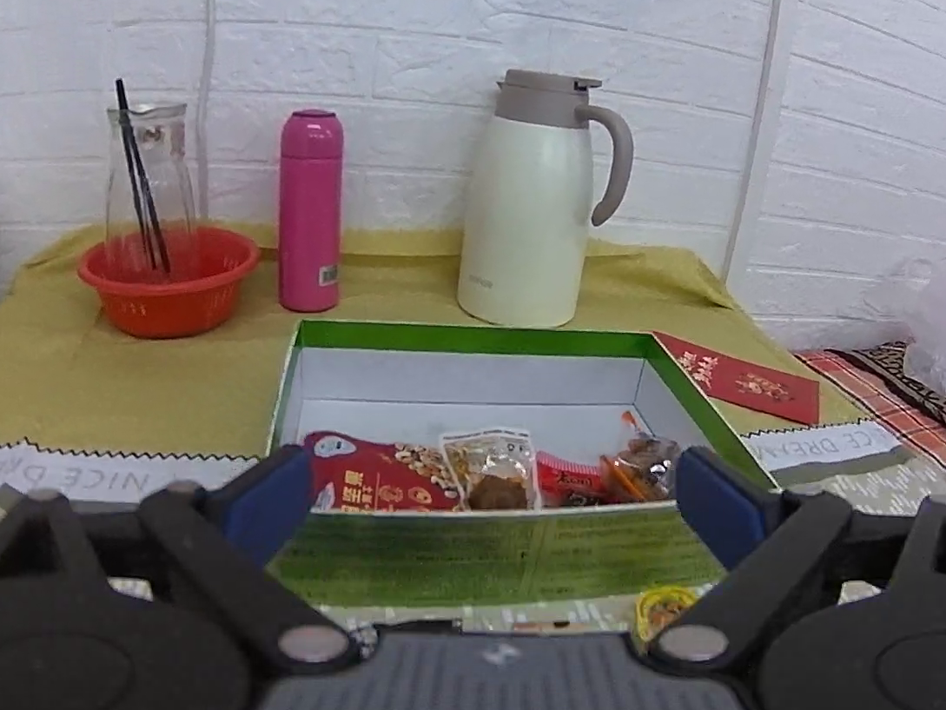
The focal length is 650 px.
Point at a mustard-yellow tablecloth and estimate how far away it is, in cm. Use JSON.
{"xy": [53, 363], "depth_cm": 46.0}
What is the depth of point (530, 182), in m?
0.626
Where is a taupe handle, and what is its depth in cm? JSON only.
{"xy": [620, 157], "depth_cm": 59.8}
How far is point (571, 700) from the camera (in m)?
0.051
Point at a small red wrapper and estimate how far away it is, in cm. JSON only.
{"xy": [567, 481], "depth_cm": 40.7}
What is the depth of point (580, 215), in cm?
64.9
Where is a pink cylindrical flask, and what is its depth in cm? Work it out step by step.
Location: (311, 211)
Edge pixels: (278, 209), (341, 211)
Span in pixels = √((341 - 278)² + (211 - 209)²) = 63 px
Physical span ≈ 6.3 cm
Depth = focal length × physical span / span in pixels = 650 × 6.3 / 63 = 65.0 cm
